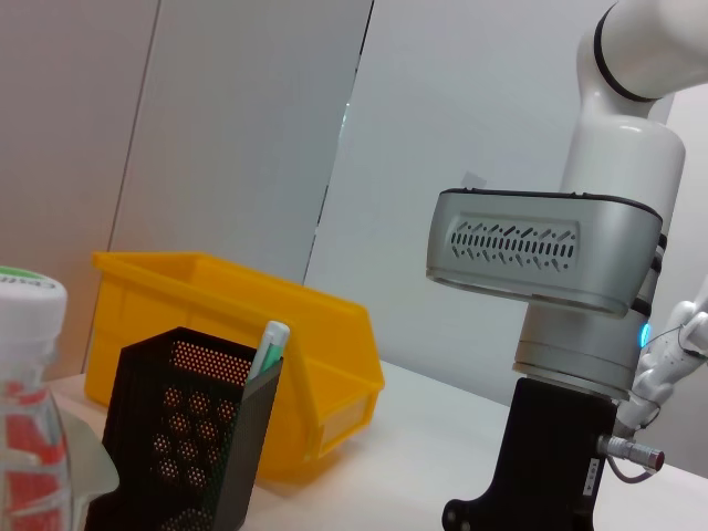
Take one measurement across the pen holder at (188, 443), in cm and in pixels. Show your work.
Actual span ≈ 9.4 cm
Opposite edges: (105, 423), (260, 454)
Span in the image = √((260 - 105)² + (454 - 423)²) = 158 px
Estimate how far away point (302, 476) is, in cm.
51.7
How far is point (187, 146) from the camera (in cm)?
64.7
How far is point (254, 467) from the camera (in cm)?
41.2
